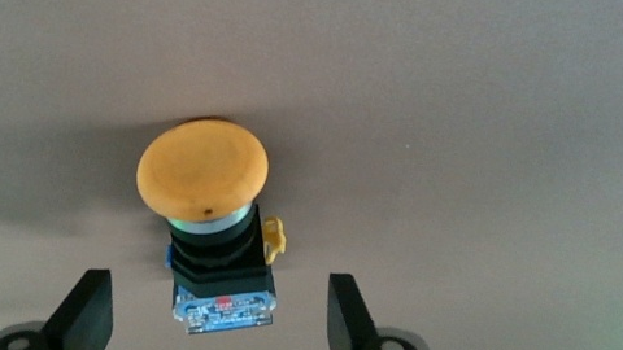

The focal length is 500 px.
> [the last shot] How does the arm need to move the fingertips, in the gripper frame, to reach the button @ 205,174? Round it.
0 centimetres left, 5 centimetres up, 1 centimetre back.
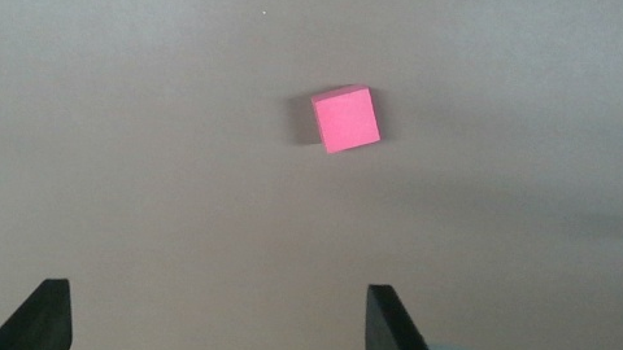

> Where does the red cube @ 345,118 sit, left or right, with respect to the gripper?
Right.
